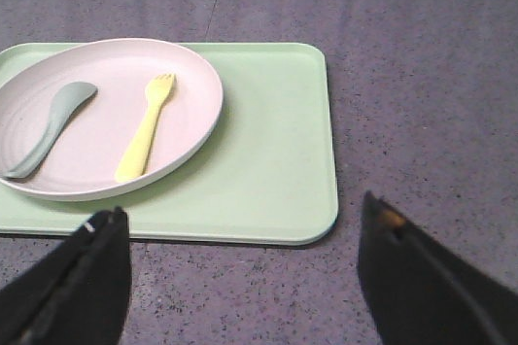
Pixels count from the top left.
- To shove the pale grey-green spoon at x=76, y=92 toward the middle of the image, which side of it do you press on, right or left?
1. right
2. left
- 2
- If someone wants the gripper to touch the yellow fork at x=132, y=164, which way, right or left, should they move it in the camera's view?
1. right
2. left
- 2
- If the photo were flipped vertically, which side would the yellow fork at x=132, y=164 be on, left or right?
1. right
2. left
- 2
